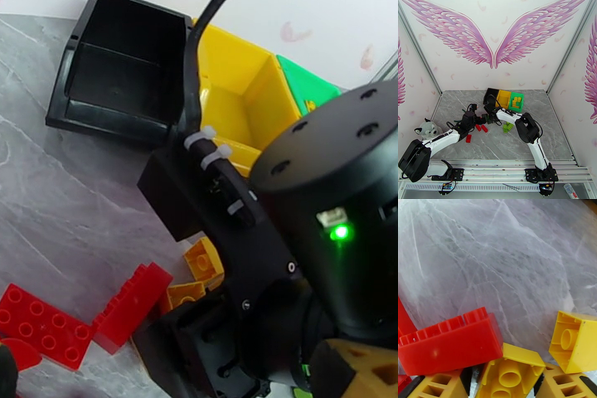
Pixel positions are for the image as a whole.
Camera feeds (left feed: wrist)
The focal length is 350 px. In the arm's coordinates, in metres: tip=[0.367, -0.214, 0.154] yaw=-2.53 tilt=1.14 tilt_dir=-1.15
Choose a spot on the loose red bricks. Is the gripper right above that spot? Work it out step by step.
Loose red bricks: pixel (42, 324)
Going straight down, the gripper lands at: (82, 385)
Gap right in the image: about -0.032 m
Gap up in the image: about 0.035 m
Image right, in the arm's axes = (cos(yaw), sin(yaw)) = (cos(-2.53), sin(-2.53)) = (-0.819, -0.574)
Image up, in the arm's axes = (-sin(yaw), cos(yaw)) = (0.574, -0.819)
Move = gap right * image right + gap up * image up = -0.032 * (-0.819, -0.574) + 0.035 * (0.574, -0.819) = (0.046, -0.010) m
Target = tip + move = (0.367, -0.214) + (0.046, -0.010) = (0.413, -0.224) m
Distance to move = sqrt(0.046^2 + (-0.010)^2) = 0.047 m
Lined up (within 0.02 m)? 0.047 >= 0.02, so no
